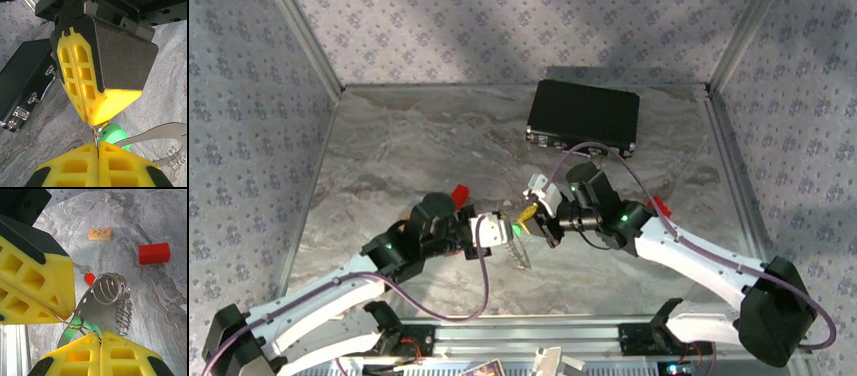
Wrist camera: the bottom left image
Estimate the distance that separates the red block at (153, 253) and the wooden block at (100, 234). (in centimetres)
~15.5 cm

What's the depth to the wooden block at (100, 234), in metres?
The depth is 0.394 m.

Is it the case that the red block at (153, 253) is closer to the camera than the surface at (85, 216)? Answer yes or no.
Yes.

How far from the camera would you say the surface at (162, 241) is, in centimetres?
The surface at (162, 241) sits about 34.8 cm away.

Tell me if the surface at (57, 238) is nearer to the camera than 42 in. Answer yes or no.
Yes.

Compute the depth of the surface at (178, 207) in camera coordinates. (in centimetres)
It's roughly 39.7 cm from the lens.

